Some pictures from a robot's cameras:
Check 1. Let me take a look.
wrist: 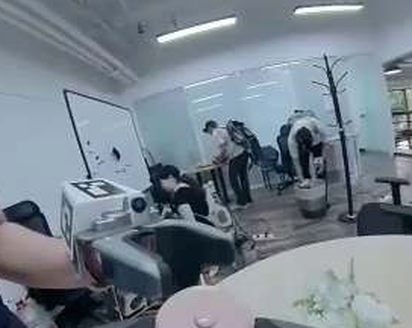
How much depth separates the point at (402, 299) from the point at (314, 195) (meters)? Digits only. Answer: 2.17
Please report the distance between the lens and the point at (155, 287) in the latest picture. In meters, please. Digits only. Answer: 0.13
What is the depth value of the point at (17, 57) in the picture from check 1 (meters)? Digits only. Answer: 2.01
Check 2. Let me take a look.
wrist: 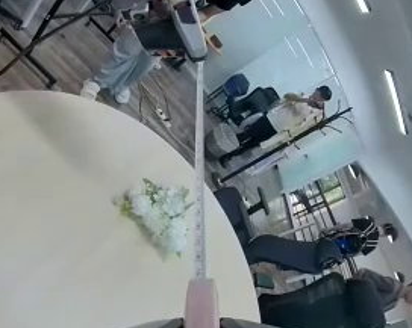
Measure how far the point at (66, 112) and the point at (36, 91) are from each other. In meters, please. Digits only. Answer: 0.08
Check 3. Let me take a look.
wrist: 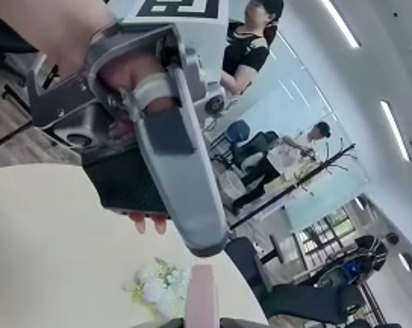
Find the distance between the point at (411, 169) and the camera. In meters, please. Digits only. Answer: 4.02
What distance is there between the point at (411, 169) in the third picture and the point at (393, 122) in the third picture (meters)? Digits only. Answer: 1.92
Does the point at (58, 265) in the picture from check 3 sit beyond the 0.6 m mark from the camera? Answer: No
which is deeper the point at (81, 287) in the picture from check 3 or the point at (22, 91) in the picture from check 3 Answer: point at (22, 91) in the picture from check 3
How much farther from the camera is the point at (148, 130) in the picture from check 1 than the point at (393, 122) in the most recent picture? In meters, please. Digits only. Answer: 1.68
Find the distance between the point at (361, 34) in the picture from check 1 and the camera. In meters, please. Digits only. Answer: 4.07
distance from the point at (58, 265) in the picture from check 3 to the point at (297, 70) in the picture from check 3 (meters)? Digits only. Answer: 4.78
